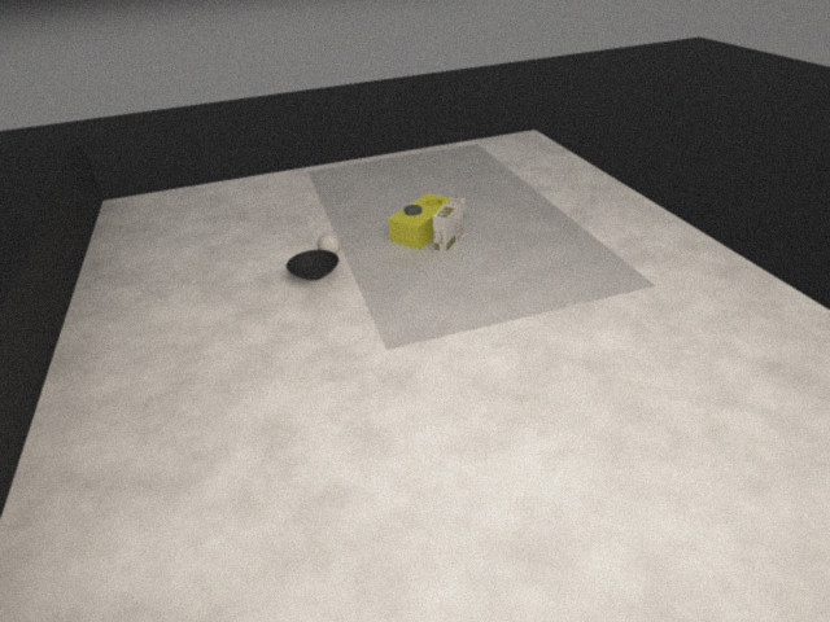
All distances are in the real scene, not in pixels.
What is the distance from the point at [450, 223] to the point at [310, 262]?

Roughly 24.3 centimeters.

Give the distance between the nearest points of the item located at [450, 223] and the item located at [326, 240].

Roughly 16.0 centimeters.

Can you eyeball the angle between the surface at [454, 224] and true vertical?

Roughly 0 degrees.

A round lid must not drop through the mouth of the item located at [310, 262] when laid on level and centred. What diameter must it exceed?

Roughly 8.0 centimeters.

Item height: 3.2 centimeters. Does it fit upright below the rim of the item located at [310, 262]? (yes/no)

No.

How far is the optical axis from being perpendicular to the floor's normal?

Roughly 35 degrees.

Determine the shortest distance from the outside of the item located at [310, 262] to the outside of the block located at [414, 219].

Roughly 11.6 centimeters.

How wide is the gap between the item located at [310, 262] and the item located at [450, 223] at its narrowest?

Roughly 16.5 centimeters.

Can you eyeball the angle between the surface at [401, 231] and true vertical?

Roughly 0 degrees.

